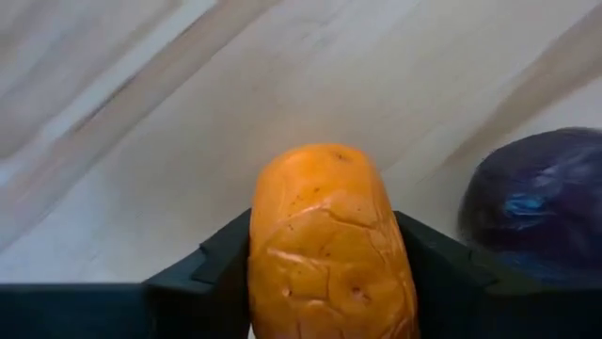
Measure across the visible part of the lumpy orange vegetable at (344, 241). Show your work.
True size ≈ 3.9 cm
Edges: (250, 241), (402, 241)
Size in pixels = 402 - 250 = 152 px
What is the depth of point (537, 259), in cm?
9.3
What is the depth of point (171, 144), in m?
0.110
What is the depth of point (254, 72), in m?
0.110
